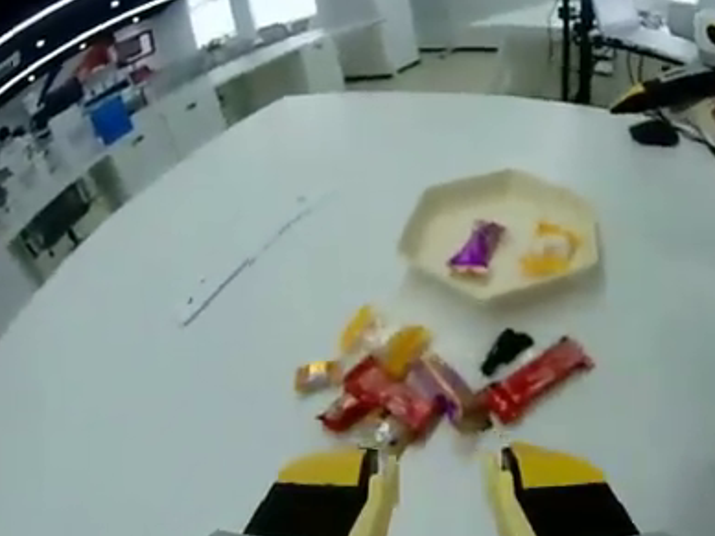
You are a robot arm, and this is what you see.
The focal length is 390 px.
### For this image, determine the depth of the point at (524, 188). In mm, please.
435 mm

### How far apart are the point at (354, 514) and the point at (188, 26) in real space, point to point? In mm, please.
6815 mm

### The point at (585, 196) or the point at (529, 168): which one is nearer the camera?
The point at (585, 196)

